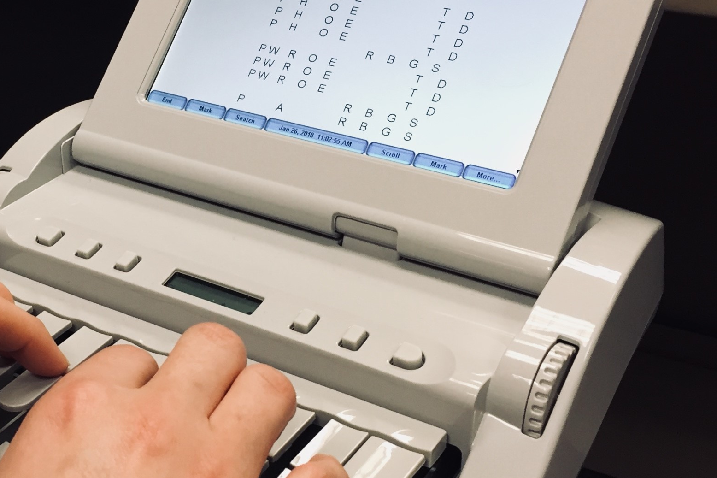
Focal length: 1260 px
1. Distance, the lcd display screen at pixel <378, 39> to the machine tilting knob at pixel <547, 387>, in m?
0.147 metres
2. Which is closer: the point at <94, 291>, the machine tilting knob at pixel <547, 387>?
The machine tilting knob at pixel <547, 387>
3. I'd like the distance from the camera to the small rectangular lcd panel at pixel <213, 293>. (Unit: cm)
46.0 centimetres
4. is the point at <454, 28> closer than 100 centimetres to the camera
Yes
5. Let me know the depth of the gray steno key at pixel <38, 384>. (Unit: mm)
429 millimetres
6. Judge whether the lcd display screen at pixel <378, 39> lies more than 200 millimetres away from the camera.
Yes
